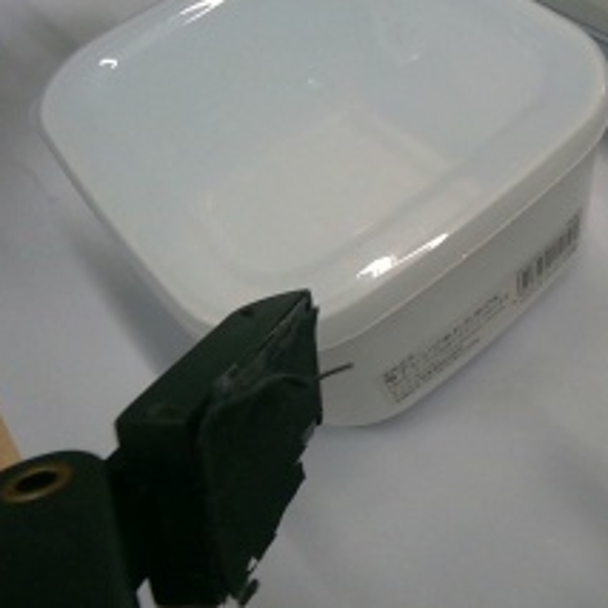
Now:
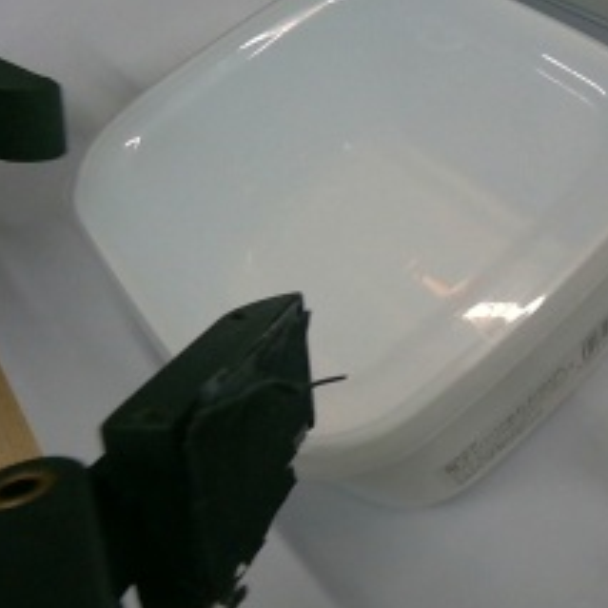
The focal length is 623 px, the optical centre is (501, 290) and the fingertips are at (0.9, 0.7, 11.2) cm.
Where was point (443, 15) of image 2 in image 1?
out of view
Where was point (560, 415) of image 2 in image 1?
[498, 349]
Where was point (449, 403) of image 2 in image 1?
[388, 297]
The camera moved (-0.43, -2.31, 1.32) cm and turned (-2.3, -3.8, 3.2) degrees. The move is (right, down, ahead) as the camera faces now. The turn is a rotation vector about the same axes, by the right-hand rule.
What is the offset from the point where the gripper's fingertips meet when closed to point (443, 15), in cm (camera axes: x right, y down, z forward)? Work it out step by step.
Match in image 1: out of view, so can't triangulate
Depth ≈ 15.3 cm
Right of the camera = (x - centre x) × depth / focal length = (443 - 501) × 15.3 / 623 = -1.4 cm
Down from the camera = (y - centre y) × depth / focal length = (15 - 290) × 15.3 / 623 = -6.8 cm
Offset = (right, down, depth) - fingertips = (-1.4, -6.8, 15.3) - (0.9, 0.7, 11.2) = (-2.3, -7.5, 4.1) cm
Would closing now pinch that exact spot? no
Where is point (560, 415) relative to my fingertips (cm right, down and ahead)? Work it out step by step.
Match in image 1: (498, 349)
Lens distortion: small
With the camera's turn undone = (498, 349) rotated by (2.3, 3.8, -3.2) degrees = (542, 323)
Shift in y = 323 - 415 = -92 px
Pixels from centre = 323 - 290 = 33 px
Depth = (focal length × move down - pixels from centre × move ahead) / shift = (623 × (-2.31) - 33 × 1.32) / (-92) = (-1439.13 - 43.56) / (-92) = -1482.69 / (-92) = 16.1 cm
Right of the camera = (x - centre x) × depth / focal length = (560 - 501) × 16.1 / 623 = 1.5 cm
Down from the camera = (y - centre y) × depth / focal length = (415 - 290) × 16.1 / 623 = 3.2 cm
Offset = (right, down, depth) - fingertips = (1.5, 3.2, 16.1) - (0.9, 0.7, 11.2) = (0.6, 2.5, 4.9) cm
Would closing now pinch that exact spot? no
